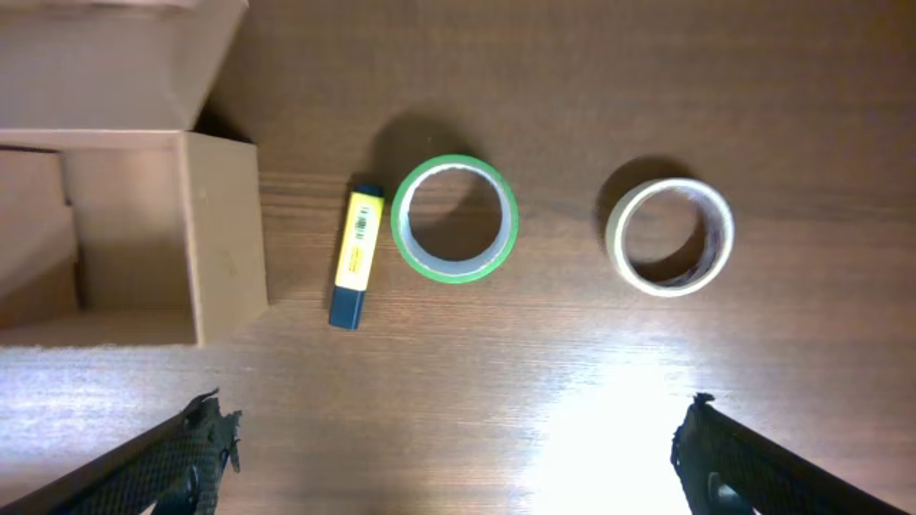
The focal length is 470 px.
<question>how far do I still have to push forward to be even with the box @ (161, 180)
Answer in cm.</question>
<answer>Around 28.9 centimetres.</answer>
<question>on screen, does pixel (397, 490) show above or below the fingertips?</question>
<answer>Below.</answer>
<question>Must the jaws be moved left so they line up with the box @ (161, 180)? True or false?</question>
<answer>True.</answer>
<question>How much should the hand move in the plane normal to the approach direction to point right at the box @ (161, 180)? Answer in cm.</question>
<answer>Left by 23.8 centimetres and down by 2.8 centimetres.</answer>
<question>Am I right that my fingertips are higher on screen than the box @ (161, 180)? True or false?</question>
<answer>False.</answer>
